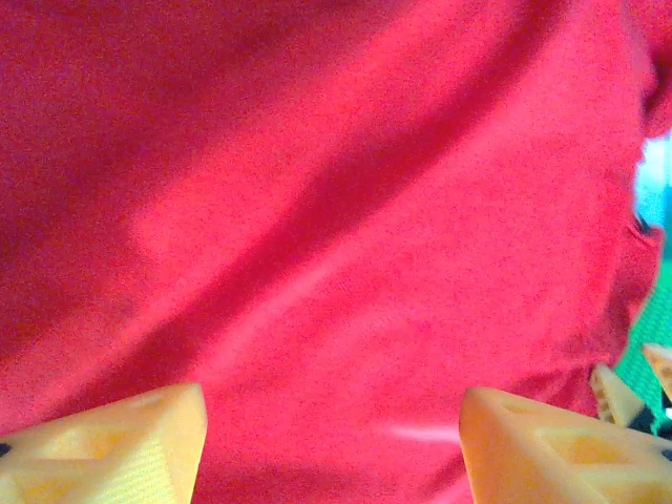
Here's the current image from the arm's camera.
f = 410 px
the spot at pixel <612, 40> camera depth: 259 mm
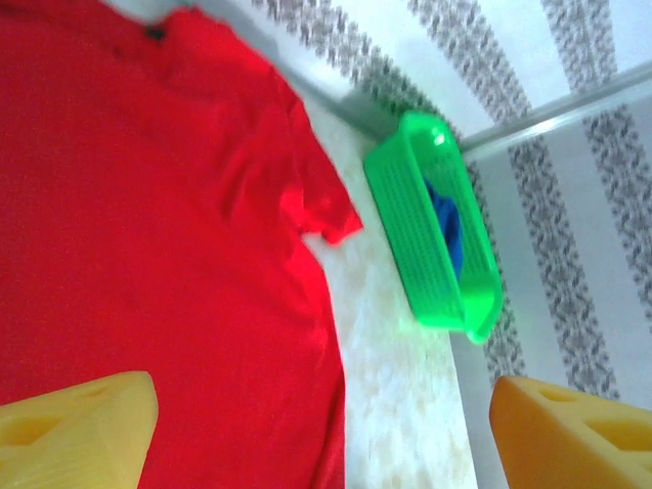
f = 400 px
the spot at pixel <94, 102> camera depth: 314 mm
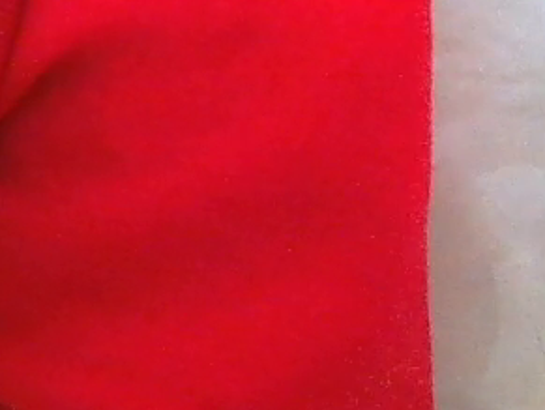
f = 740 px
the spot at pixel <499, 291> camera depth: 96 mm
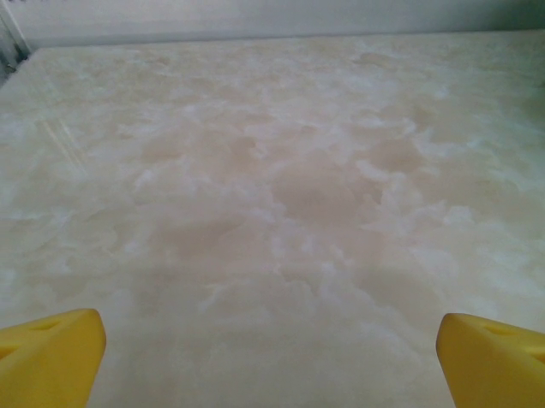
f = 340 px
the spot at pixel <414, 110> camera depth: 277 mm
